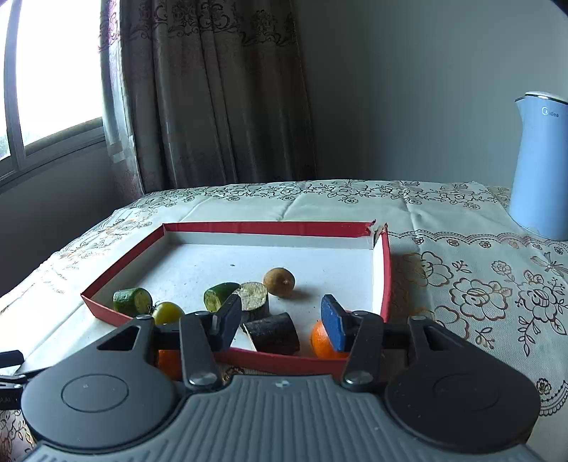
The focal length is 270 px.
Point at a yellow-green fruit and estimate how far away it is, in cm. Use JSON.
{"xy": [166, 311], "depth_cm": 21.3}
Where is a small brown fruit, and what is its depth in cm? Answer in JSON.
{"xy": [279, 281], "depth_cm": 25.2}
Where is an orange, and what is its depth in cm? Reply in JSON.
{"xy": [320, 342], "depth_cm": 17.4}
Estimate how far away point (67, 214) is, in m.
0.70
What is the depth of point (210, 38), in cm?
71.8
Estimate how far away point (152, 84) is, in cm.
65.2
